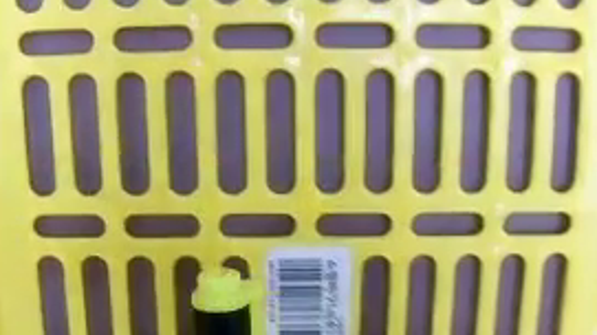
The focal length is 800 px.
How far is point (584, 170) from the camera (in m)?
0.21
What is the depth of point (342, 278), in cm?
22.8
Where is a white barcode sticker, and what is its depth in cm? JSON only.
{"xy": [309, 278], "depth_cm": 22.9}
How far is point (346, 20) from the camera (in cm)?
20.9
